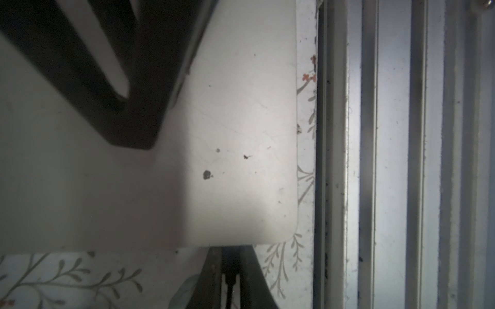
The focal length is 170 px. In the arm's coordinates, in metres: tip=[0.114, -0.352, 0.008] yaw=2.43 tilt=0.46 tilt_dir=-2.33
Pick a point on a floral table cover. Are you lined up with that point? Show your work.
Floral table cover: pixel (67, 275)
Spot straight below the gripper: (236, 244)
Error right in the picture ≈ -0.095 m
Error up in the picture ≈ -0.015 m
Picture right, in the arm's axes = (cos(yaw), sin(yaw)) = (cos(2.43), sin(2.43)) = (-0.757, 0.653)
Picture up, in the arm's axes = (-sin(yaw), cos(yaw)) = (-0.653, -0.757)
Move = error right × picture right + error up × picture up = -0.095 × (-0.757, 0.653) + (-0.015) × (-0.653, -0.757) = (0.082, -0.051) m
New position = tip + move = (0.114, -0.352) + (0.082, -0.051) = (0.196, -0.403) m
Distance to move = √(0.082² + (-0.051)²) = 0.097 m
Lined up (within 0.02 m)? 0.097 ≥ 0.02, so no
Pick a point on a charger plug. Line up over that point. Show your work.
Charger plug: pixel (231, 263)
Spot straight below the gripper: (236, 244)
Error right in the picture ≈ -0.002 m
Error up in the picture ≈ 0.006 m (measured parallel to the ground, though from here the point appears below the landing spot)
Picture right, in the arm's axes = (cos(yaw), sin(yaw)) = (cos(2.43), sin(2.43)) = (-0.757, 0.653)
Picture up, in the arm's axes = (-sin(yaw), cos(yaw)) = (-0.653, -0.757)
Move = error right × picture right + error up × picture up = -0.002 × (-0.757, 0.653) + 0.006 × (-0.653, -0.757) = (-0.002, -0.006) m
New position = tip + move = (0.114, -0.352) + (-0.002, -0.006) = (0.112, -0.358) m
Distance to move = √((-0.002)² + (-0.006)²) = 0.006 m
Already lined up (within 0.02 m)? 0.006 < 0.02, so yes
